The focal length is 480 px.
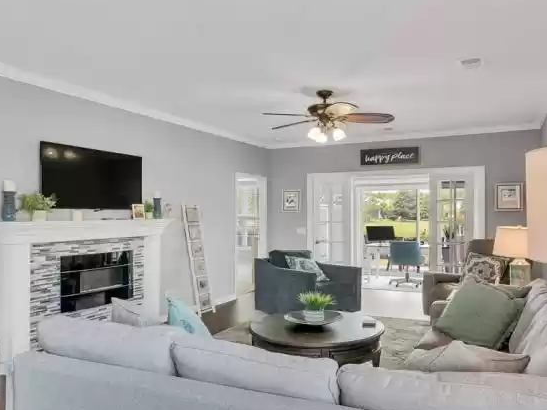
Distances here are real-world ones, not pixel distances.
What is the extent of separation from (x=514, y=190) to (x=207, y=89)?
4.34m

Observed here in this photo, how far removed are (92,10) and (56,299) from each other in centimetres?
266

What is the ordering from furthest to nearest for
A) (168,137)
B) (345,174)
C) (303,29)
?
1. (345,174)
2. (168,137)
3. (303,29)

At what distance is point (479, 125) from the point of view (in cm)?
624

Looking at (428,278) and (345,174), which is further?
(345,174)

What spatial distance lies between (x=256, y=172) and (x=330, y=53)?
4354 millimetres

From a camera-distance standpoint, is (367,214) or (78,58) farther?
(367,214)

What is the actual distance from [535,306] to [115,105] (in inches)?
170

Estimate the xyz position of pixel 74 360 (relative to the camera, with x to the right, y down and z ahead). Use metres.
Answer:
(-0.87, 0.68, 2.16)

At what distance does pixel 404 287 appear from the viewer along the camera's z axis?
27.6ft

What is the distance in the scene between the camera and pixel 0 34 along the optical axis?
3292mm

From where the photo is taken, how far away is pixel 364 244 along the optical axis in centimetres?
921

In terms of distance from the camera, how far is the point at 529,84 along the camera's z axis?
13.9ft

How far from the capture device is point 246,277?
767 cm

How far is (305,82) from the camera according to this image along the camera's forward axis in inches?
165

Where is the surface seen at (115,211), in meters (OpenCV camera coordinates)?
(-1.65, 0.07, 5.11)

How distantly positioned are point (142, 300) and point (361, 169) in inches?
150

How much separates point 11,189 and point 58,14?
169 cm

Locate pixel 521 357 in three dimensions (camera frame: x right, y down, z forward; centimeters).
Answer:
(95, 58, 178)

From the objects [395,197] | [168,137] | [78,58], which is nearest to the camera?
[78,58]

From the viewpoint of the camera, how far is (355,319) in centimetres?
385

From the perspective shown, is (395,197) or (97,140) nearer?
(97,140)

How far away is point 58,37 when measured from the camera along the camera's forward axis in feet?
10.9
